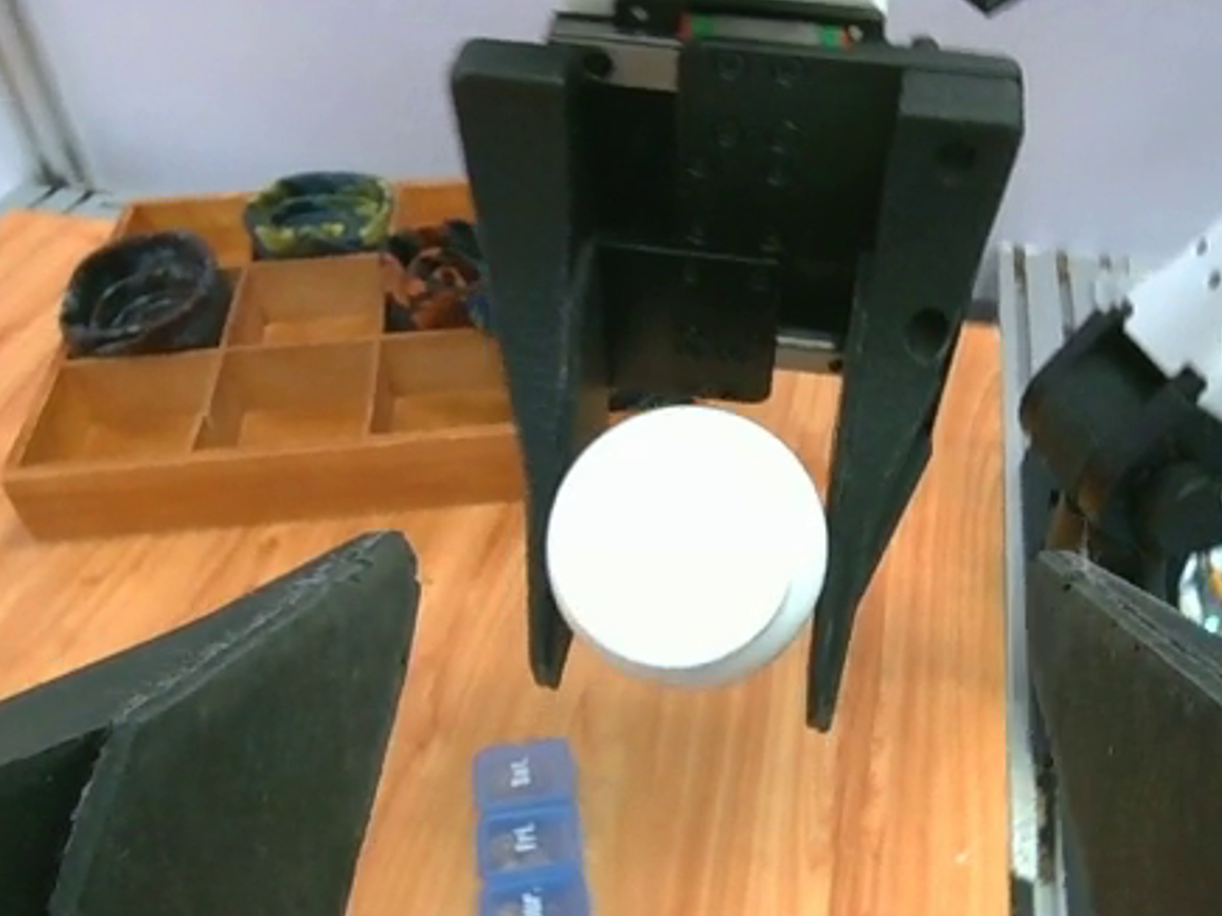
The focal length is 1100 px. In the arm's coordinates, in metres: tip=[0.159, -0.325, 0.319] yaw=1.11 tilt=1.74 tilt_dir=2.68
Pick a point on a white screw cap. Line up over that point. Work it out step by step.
White screw cap: pixel (686, 529)
Where the gripper would land: (705, 680)
Error right in the image ≈ -0.004 m
Error up in the image ≈ 0.018 m
Image right, in the arm's axes = (cos(yaw), sin(yaw)) = (cos(1.11), sin(1.11)) = (0.445, 0.896)
Image up, in the arm's axes = (-sin(yaw), cos(yaw)) = (-0.896, 0.445)
Move = error right · image right + error up · image up = -0.004 · (0.445, 0.896) + 0.018 · (-0.896, 0.445) = (-0.018, 0.004) m
Goal = tip + move = (0.159, -0.325) + (-0.018, 0.004) = (0.141, -0.321) m
Distance to move = √((-0.018)² + 0.004²) = 0.018 m
Lined up already (within 0.02 m)? 0.018 < 0.02, so yes
